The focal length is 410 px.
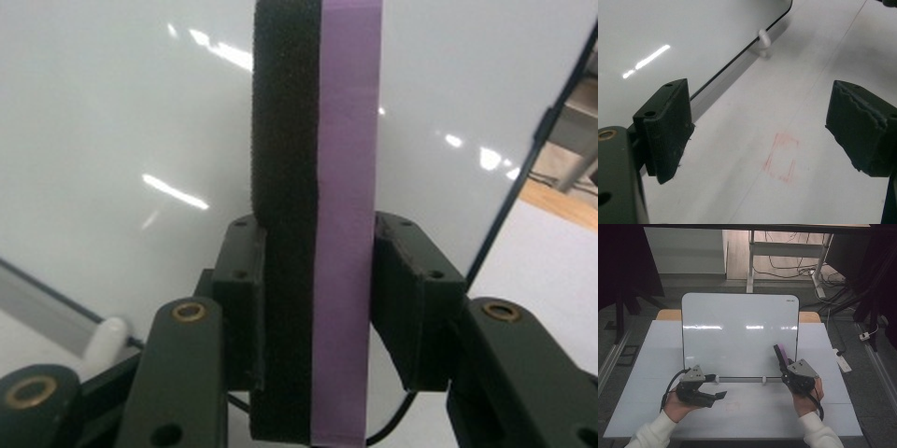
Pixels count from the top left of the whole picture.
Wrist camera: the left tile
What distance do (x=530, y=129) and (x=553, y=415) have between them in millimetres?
123

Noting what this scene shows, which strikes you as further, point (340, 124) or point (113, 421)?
point (340, 124)

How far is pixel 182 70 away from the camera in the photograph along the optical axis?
161mm

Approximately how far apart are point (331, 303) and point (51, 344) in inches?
5.94

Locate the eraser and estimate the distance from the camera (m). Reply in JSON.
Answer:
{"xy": [318, 215], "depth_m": 0.090}

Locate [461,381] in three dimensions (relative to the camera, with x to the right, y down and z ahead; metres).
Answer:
(0.029, 0.028, 0.074)

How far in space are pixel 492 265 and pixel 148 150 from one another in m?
0.25

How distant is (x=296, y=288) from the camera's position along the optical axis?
91 mm

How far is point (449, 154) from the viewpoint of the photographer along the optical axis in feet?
0.49

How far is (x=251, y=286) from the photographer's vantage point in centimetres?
7.2

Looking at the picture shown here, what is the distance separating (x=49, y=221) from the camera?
0.17m

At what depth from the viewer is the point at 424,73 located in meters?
0.15

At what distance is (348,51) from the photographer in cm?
8.6

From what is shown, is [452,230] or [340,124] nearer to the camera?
[340,124]

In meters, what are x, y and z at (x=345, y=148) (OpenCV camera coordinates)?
(0.010, -0.016, 0.089)

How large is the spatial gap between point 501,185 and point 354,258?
84 mm

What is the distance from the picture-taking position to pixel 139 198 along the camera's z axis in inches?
6.35

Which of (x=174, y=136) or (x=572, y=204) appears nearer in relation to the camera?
(x=174, y=136)
